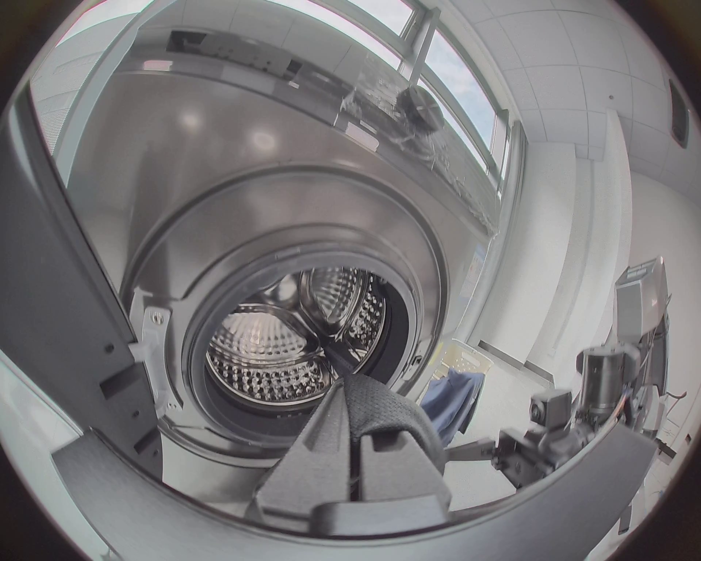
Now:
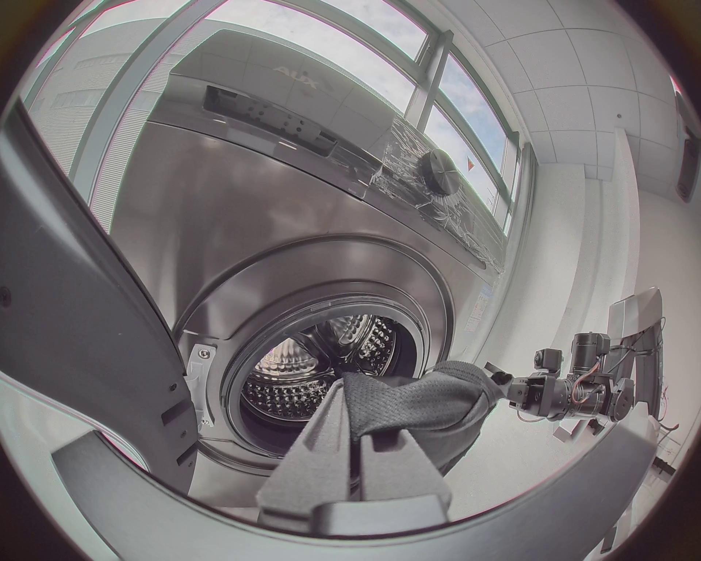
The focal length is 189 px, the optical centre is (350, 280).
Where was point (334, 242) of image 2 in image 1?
[303, 175]
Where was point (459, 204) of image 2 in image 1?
[446, 147]
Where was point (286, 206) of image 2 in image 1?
[246, 132]
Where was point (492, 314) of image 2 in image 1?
[484, 292]
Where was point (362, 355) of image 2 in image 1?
[352, 333]
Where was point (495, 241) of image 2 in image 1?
[488, 197]
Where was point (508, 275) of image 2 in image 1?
[498, 253]
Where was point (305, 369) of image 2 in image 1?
[293, 351]
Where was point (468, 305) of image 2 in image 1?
[462, 266]
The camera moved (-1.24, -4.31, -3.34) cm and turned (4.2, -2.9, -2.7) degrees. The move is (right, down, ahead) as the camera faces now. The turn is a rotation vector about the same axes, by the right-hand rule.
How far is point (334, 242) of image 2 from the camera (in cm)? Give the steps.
Match in image 1: (303, 175)
Lens distortion: too large to triangulate
Depth by eye: about 19.1 cm
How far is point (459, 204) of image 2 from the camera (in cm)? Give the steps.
Match in image 1: (446, 147)
Lens distortion: too large to triangulate
Depth by eye: about 24.5 cm
